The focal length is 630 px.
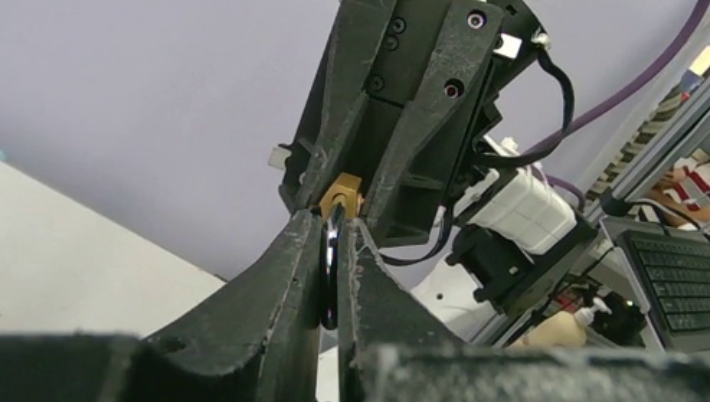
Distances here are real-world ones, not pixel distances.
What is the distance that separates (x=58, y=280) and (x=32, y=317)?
6.5 cm

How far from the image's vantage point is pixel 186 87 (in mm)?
820

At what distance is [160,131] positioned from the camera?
0.854m

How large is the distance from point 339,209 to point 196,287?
71.6 cm

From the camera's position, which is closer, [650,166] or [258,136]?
[650,166]

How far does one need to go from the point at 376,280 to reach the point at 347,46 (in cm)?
14.8

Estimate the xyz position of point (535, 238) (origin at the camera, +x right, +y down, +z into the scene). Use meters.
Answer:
(0.153, 0.031, 0.536)

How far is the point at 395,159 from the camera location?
0.693 ft

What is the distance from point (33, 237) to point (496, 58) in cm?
69.6

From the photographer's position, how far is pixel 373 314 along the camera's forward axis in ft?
0.287

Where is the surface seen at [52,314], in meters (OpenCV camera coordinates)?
(-0.343, 0.128, 0.711)

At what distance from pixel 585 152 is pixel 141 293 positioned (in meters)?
0.633

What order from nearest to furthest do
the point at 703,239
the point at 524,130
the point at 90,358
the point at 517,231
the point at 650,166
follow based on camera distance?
the point at 90,358
the point at 517,231
the point at 650,166
the point at 524,130
the point at 703,239

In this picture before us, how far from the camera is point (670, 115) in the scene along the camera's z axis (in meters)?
0.831

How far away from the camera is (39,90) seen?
837mm

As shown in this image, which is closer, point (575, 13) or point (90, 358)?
point (90, 358)

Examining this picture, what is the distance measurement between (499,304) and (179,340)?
0.549 meters

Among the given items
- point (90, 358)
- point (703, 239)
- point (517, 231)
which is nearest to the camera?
point (90, 358)

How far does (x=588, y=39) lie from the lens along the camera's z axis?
78.9 centimetres

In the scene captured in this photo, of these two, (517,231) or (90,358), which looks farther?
(517,231)

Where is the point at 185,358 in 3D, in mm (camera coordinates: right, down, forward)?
(-18, 17, 67)

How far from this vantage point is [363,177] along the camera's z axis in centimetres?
24.6

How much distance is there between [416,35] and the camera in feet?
0.818
